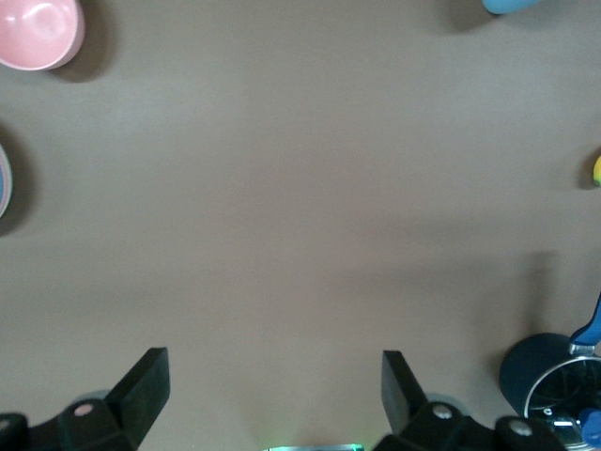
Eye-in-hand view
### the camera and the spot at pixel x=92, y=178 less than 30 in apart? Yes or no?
Yes.

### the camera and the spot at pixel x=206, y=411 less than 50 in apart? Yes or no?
Yes.

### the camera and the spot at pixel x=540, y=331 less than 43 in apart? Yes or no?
Yes.

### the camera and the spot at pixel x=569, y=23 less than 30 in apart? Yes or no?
Yes.

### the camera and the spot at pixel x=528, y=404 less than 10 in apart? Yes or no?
No.

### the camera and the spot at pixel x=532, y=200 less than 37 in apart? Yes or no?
Yes.

